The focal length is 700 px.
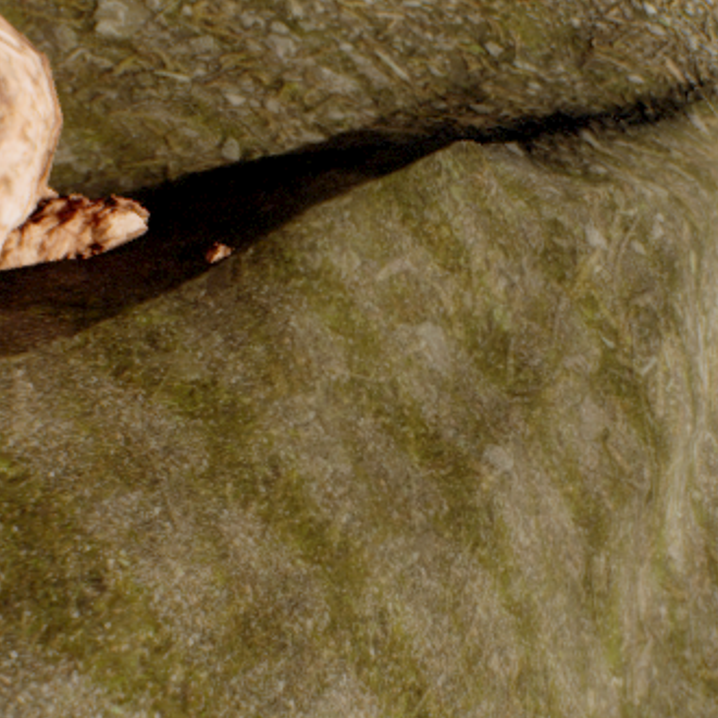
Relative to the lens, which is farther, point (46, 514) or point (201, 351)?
point (201, 351)

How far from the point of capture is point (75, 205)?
1519 centimetres

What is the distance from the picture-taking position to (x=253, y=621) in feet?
31.9

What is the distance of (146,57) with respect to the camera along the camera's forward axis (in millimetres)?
23187

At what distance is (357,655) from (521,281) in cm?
979

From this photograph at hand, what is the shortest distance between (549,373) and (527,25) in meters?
23.4

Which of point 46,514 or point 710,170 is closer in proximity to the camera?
point 46,514

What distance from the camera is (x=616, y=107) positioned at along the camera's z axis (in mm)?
28871

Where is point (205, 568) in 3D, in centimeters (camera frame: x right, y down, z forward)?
(-213, 300, 970)

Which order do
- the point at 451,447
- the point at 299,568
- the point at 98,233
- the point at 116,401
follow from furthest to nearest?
1. the point at 98,233
2. the point at 451,447
3. the point at 116,401
4. the point at 299,568

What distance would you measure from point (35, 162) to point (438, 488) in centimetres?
978

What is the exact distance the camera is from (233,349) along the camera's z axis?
12533mm

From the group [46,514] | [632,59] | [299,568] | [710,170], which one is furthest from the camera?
[632,59]

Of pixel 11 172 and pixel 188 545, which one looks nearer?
pixel 188 545

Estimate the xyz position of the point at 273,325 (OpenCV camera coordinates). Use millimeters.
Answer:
(-1503, -514, 12963)

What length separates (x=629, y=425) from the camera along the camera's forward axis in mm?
16639

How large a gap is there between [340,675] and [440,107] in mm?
21223

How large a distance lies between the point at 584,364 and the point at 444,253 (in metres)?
4.36

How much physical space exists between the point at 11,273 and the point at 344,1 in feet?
67.5

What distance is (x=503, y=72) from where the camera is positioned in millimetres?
29733

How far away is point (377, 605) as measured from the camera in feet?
35.2

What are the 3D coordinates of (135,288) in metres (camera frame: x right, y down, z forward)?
(-3.93, -1.15, 13.14)

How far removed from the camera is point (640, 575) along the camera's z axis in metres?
16.1
